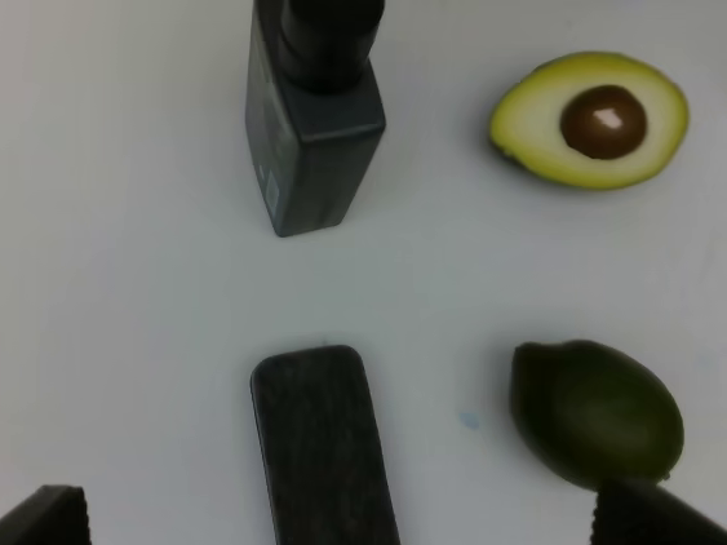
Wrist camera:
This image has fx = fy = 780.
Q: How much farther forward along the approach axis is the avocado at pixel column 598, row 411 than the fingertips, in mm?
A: Around 177 millimetres to go.
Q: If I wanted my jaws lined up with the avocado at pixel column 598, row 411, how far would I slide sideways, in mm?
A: Just about 111 millimetres right.
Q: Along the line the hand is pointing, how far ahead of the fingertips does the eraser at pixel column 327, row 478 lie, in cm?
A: Around 18.0 centimetres to go.
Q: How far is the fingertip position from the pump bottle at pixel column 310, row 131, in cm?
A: Something like 17.3 centimetres.
